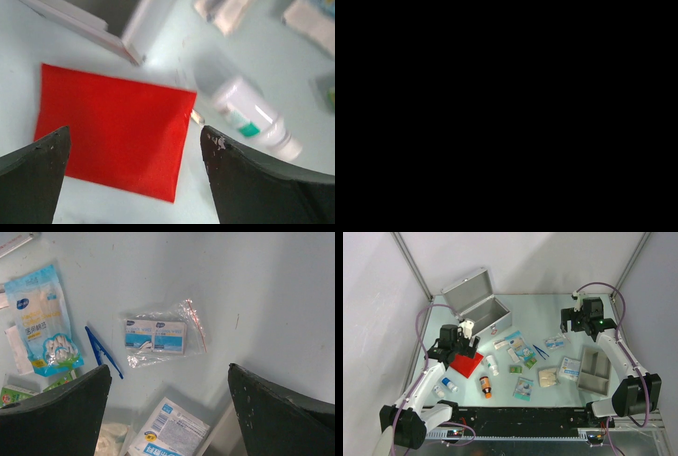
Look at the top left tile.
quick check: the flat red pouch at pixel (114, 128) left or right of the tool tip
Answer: left
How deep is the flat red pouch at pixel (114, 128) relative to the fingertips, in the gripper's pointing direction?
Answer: 77 mm
